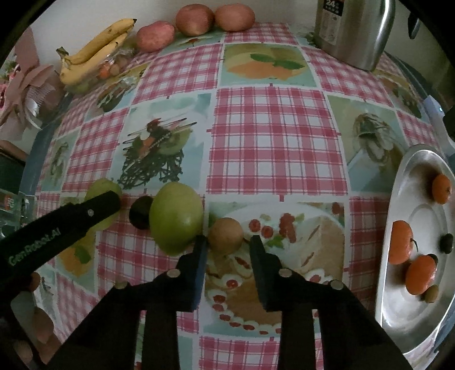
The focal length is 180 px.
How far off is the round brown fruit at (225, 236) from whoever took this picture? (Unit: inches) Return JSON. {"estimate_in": 4.7}
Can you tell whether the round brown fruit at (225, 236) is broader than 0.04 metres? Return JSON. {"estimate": false}
